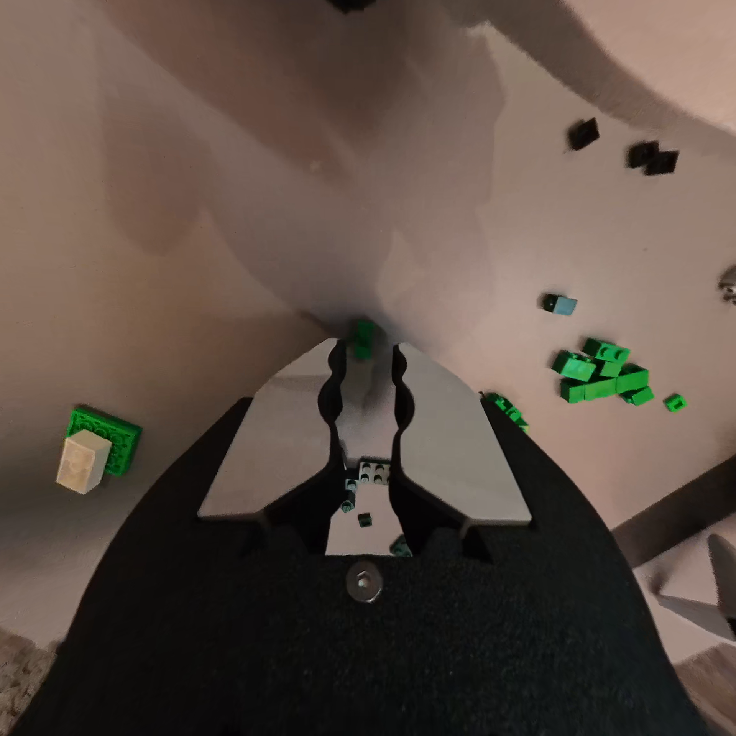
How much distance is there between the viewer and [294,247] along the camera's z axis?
0.141 m

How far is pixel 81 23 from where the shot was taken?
0.365 feet

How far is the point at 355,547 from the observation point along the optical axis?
0.698ft

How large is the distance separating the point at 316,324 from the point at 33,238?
12.8cm

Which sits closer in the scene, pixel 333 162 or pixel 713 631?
pixel 333 162

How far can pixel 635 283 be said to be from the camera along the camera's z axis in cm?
15.0

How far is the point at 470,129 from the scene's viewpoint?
126mm

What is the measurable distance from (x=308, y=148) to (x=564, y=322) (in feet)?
0.473

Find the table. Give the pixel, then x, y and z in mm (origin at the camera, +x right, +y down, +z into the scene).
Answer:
(199,199), at (-72, -72, 133)

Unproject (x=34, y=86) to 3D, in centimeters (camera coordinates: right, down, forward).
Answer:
(-12.7, -10.7, 11.7)

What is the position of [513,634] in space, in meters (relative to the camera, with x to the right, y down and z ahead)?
(0.021, 0.038, 0.044)

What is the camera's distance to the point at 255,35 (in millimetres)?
114

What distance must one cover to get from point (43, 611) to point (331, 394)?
31.4 cm

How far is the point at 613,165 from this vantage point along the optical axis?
0.131m

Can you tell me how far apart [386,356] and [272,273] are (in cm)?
6.9

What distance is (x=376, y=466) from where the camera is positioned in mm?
183

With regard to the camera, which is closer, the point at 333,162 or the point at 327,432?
the point at 327,432

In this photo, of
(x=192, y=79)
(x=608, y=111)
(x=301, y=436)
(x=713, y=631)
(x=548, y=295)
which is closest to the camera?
(x=608, y=111)
